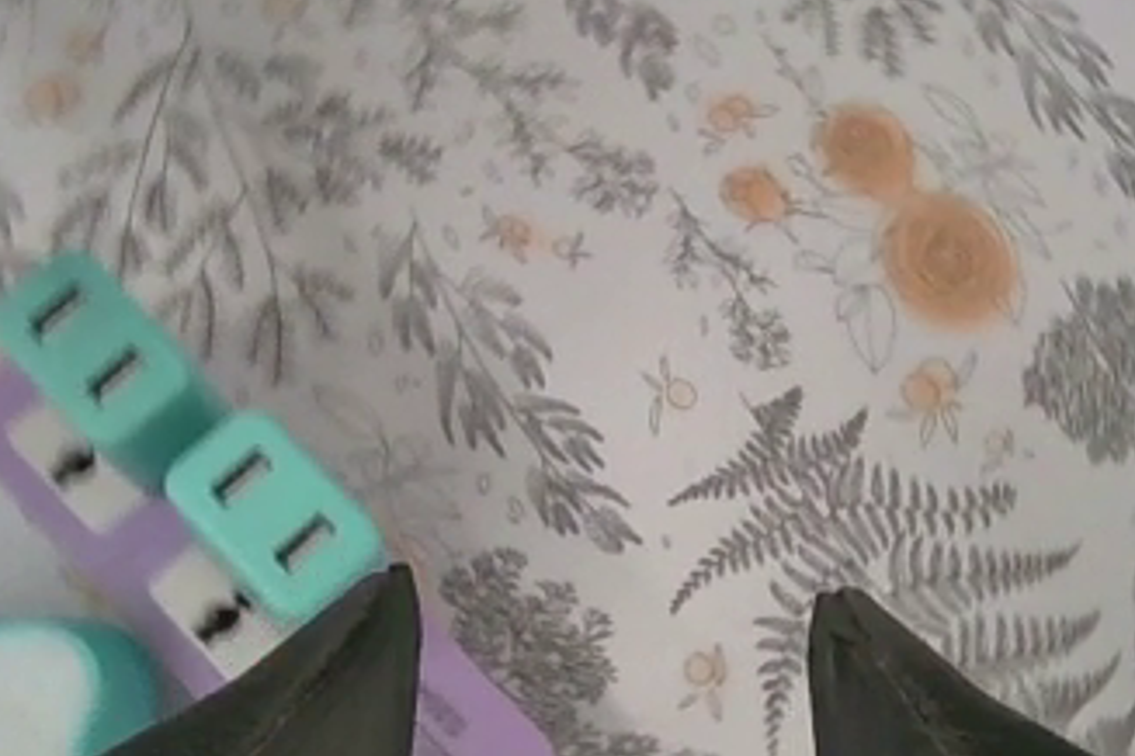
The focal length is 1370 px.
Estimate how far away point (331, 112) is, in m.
0.38
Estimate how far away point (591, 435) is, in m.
0.36
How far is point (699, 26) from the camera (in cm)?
40.7
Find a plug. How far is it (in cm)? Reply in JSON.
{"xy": [116, 376], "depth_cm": 26.8}
